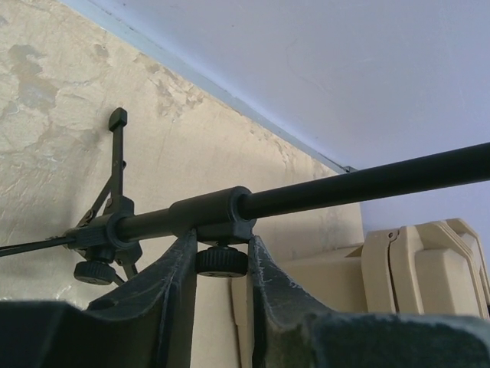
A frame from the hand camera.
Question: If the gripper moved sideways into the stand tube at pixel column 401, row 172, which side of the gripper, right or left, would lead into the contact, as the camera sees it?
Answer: right

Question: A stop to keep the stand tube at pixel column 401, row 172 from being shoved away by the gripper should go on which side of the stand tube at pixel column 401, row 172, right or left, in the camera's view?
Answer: right

